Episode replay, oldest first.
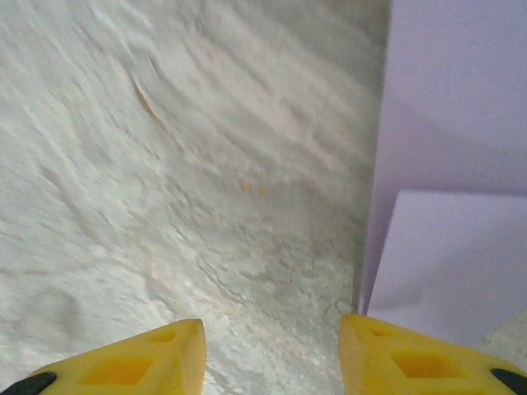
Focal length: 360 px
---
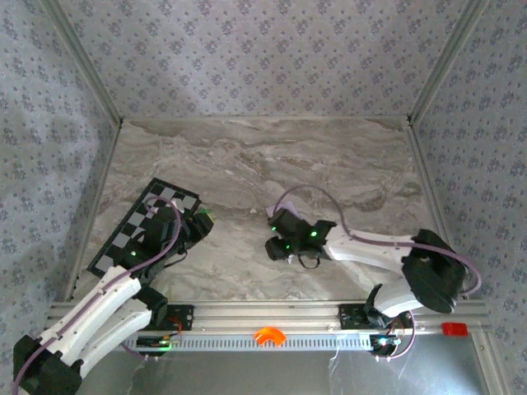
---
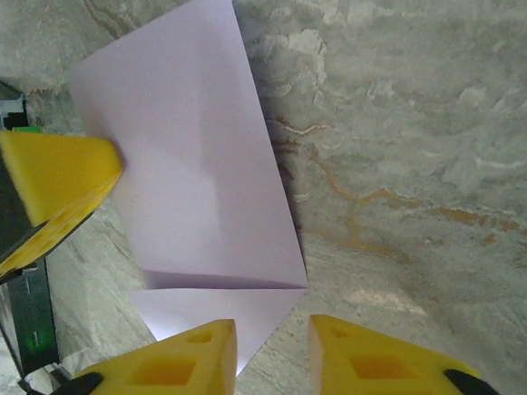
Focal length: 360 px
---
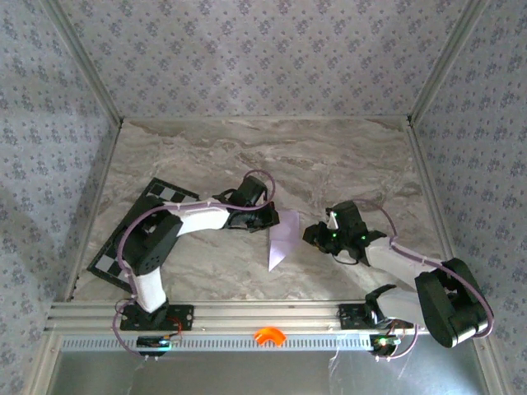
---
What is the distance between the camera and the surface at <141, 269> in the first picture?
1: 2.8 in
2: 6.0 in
2

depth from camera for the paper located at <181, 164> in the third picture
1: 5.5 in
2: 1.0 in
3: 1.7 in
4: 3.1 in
1

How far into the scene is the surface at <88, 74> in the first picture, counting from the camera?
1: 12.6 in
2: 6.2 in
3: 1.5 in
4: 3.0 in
2

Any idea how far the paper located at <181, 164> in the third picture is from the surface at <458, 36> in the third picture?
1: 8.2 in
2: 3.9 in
2

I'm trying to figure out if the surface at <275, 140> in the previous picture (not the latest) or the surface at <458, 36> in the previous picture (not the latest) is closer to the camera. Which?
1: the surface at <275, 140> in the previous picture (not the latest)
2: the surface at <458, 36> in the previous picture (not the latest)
2

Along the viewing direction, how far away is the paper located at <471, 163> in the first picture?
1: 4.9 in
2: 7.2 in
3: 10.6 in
1

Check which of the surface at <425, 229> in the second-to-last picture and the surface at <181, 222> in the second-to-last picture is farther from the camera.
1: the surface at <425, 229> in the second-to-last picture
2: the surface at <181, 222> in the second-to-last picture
2

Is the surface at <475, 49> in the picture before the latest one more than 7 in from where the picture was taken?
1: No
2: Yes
1

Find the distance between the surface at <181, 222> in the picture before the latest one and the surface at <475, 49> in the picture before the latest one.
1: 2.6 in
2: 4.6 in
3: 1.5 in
2

